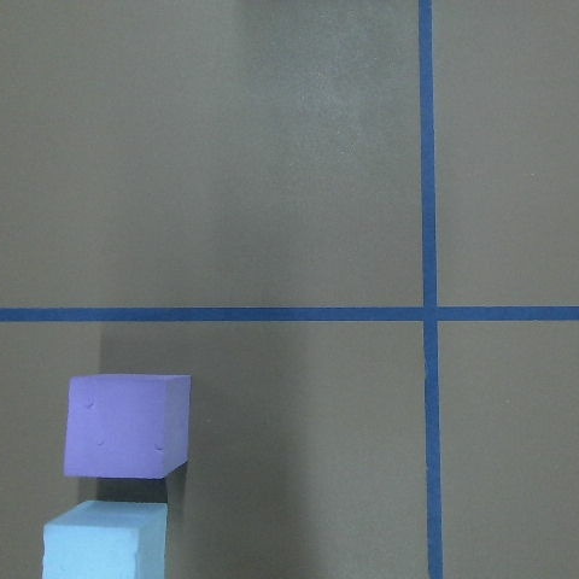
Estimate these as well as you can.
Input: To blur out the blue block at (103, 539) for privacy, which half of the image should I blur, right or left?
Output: Left.
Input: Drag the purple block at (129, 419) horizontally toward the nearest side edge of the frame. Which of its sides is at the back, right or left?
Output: Right.
